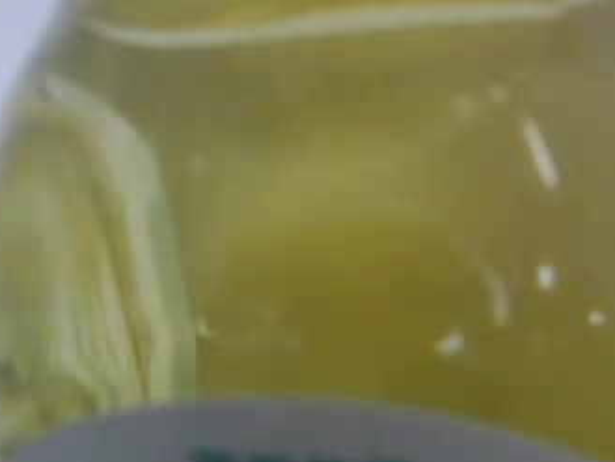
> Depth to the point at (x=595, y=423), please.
Around 3.9in.
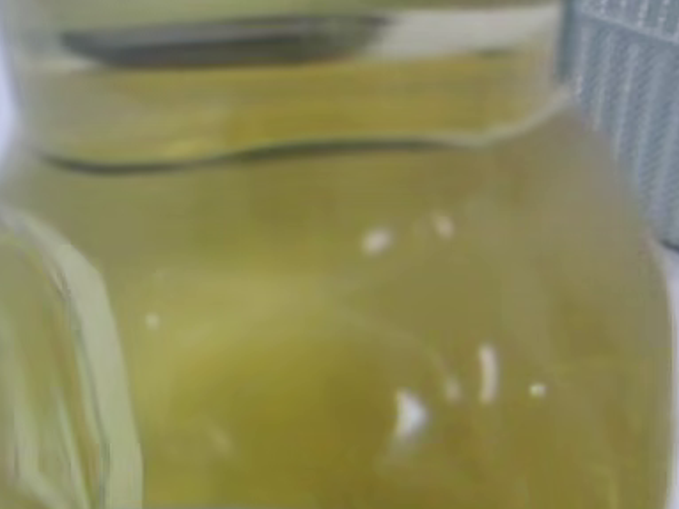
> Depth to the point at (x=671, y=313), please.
Around 13.1in.
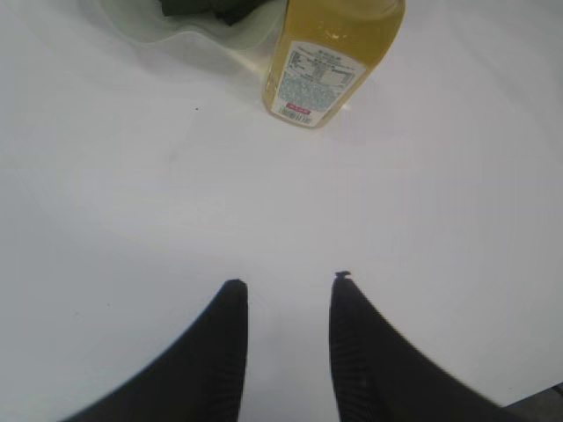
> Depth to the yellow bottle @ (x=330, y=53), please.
Around 9.0in.
